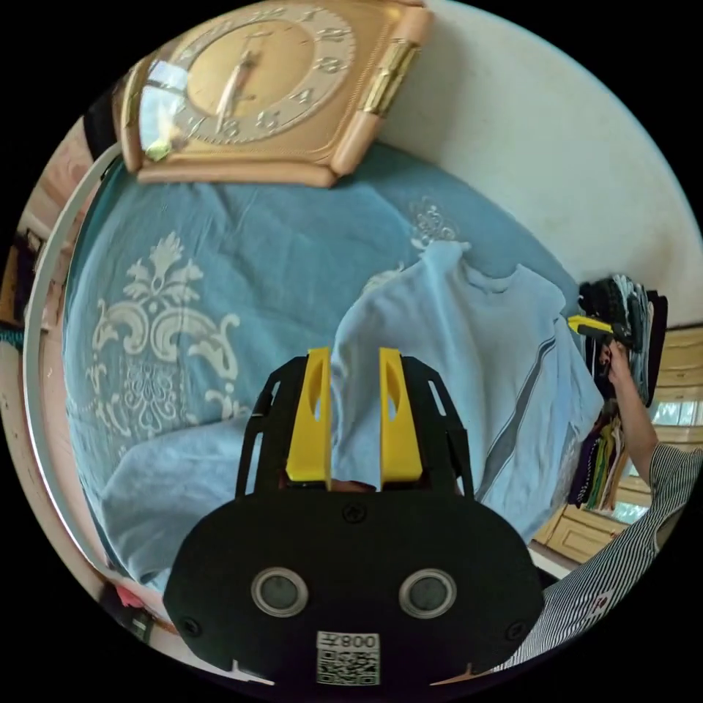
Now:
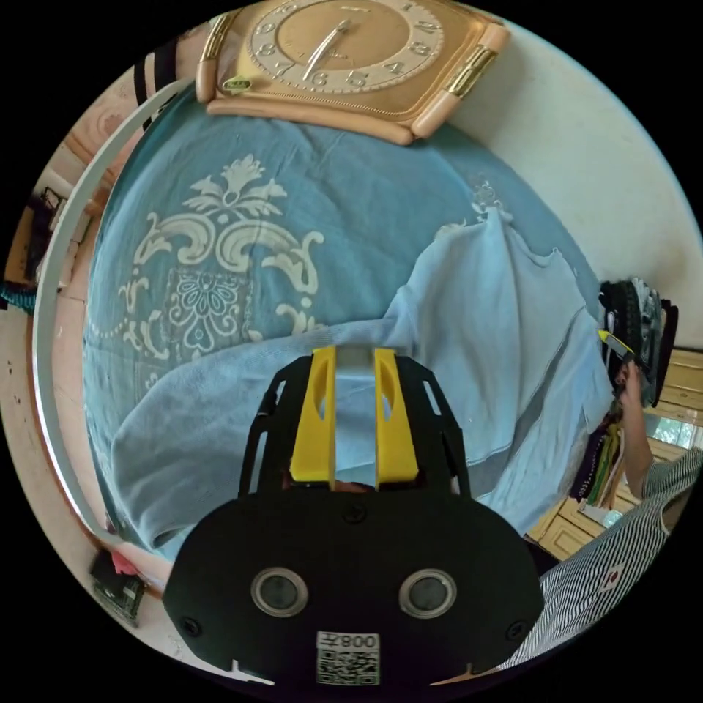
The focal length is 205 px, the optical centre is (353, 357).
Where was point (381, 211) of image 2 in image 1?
[298, 276]
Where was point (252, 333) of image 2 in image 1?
[189, 417]
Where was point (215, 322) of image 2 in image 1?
[159, 407]
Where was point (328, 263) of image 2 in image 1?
[245, 347]
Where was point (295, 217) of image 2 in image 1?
[211, 300]
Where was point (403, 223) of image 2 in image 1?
[322, 286]
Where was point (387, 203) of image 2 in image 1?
[305, 266]
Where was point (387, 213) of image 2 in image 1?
[304, 278]
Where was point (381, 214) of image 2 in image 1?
[298, 280]
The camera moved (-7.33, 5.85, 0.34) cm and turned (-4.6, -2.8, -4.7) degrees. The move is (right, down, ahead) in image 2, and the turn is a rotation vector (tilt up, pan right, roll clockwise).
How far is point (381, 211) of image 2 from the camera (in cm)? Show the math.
In image 1: (298, 276)
Lens distortion: too large to triangulate
Estimated depth ≈ 19.7 cm
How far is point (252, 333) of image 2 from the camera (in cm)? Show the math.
In image 1: (189, 417)
Lens distortion: too large to triangulate
Estimated depth ≈ 17.9 cm
